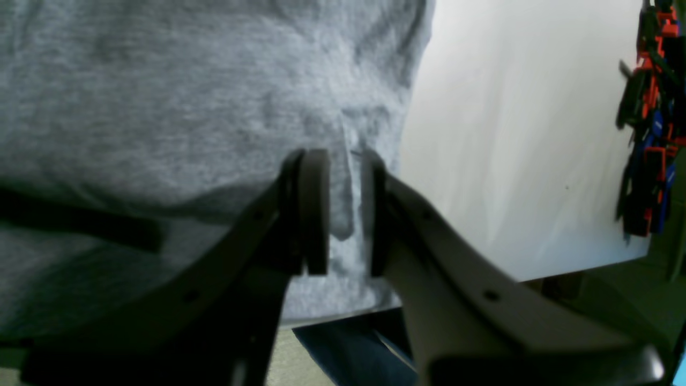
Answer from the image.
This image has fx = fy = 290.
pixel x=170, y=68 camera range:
125 mm
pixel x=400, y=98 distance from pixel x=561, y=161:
310 mm
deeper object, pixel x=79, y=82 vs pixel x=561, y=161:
pixel x=561, y=161
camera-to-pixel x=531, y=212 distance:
362 mm
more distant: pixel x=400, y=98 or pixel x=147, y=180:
pixel x=400, y=98
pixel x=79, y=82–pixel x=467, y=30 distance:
260 mm
